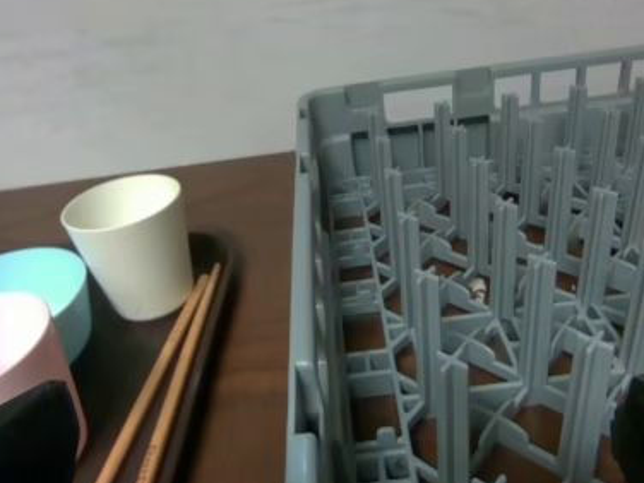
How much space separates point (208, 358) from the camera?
0.350 meters

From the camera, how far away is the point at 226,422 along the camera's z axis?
0.307m

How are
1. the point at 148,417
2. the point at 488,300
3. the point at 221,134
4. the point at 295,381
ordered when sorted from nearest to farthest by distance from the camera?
the point at 295,381 → the point at 148,417 → the point at 488,300 → the point at 221,134

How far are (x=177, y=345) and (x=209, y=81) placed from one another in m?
0.315

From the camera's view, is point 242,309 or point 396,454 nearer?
point 396,454

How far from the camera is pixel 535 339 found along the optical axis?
10.78 inches

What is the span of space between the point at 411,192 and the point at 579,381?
0.929 ft

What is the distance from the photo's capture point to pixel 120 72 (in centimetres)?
56.5

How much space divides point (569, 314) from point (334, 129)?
0.252 m

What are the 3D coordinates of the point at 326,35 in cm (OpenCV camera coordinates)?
(0.5, -20.5, 54.5)

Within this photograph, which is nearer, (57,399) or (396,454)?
(57,399)

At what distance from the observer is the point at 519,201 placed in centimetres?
45.4

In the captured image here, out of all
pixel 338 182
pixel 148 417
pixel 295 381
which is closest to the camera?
pixel 295 381

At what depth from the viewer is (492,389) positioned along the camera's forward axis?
0.288m

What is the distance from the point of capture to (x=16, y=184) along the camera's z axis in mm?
633

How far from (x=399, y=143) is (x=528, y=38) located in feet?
0.614

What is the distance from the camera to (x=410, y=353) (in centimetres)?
32.4

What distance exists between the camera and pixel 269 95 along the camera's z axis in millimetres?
577

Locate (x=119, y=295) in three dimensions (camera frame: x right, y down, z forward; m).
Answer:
(-0.133, 0.035, 0.368)

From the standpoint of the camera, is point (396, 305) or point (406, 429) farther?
point (396, 305)

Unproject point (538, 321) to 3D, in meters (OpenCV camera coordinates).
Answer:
(0.106, 0.039, 0.269)

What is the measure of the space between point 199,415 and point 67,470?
0.229 meters

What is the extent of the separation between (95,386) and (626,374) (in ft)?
0.984
